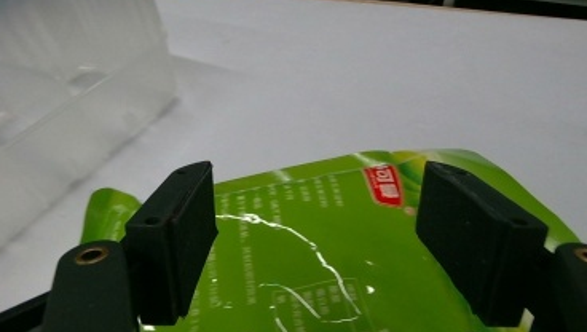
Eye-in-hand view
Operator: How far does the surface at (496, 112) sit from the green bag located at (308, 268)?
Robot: 18.8 centimetres
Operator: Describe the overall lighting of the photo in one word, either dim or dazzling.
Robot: Dim
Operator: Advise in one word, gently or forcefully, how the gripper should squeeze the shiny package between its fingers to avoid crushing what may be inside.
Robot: Gently
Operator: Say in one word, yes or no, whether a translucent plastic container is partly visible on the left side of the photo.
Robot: Yes
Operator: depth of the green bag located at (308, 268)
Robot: 14.2 centimetres
